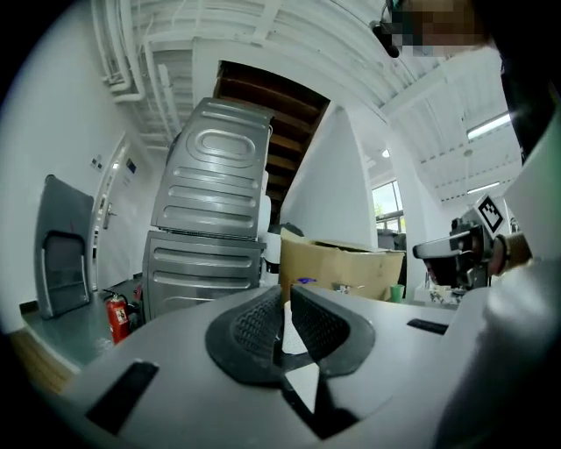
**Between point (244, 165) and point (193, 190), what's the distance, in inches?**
10.7 in

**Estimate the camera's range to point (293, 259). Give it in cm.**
67.6 cm

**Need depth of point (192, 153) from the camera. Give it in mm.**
513 mm

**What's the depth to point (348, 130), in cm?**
112.3 cm

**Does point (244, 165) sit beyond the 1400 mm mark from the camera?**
no

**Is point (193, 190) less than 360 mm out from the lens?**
no

